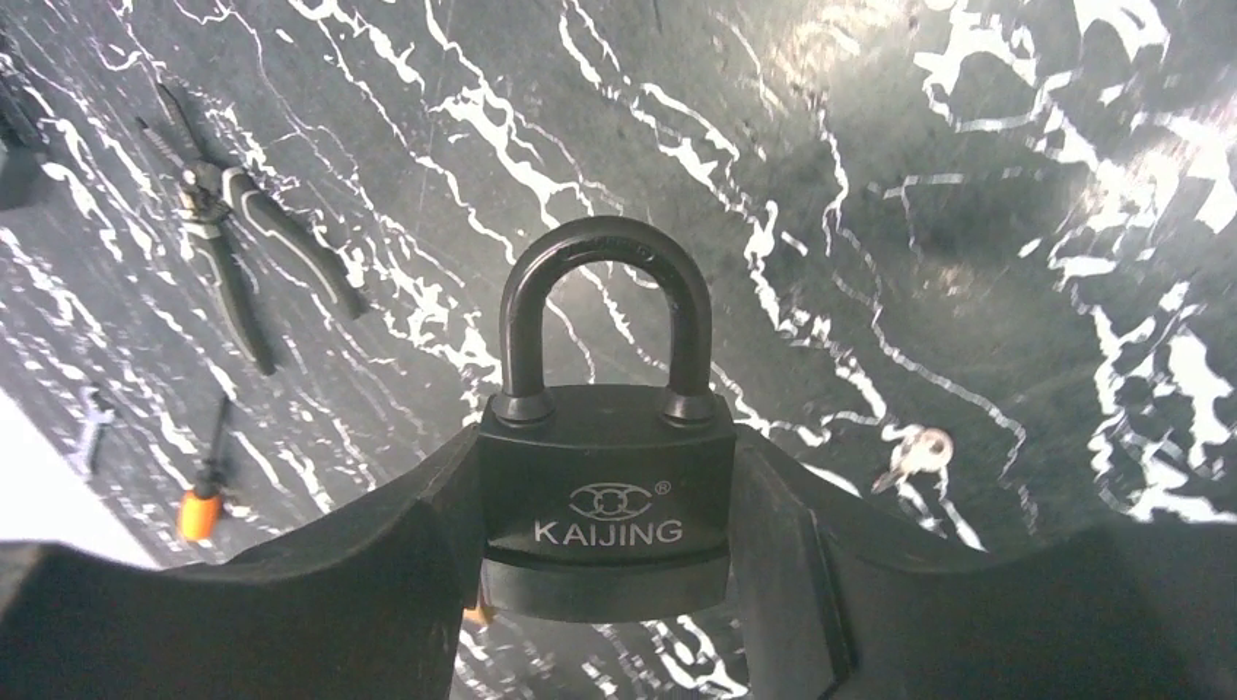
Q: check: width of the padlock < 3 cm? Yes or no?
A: No
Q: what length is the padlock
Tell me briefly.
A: About 8.7 cm, I think.
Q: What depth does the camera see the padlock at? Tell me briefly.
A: About 12.4 cm.
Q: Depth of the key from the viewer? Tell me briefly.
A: The camera is 57.5 cm from the key.
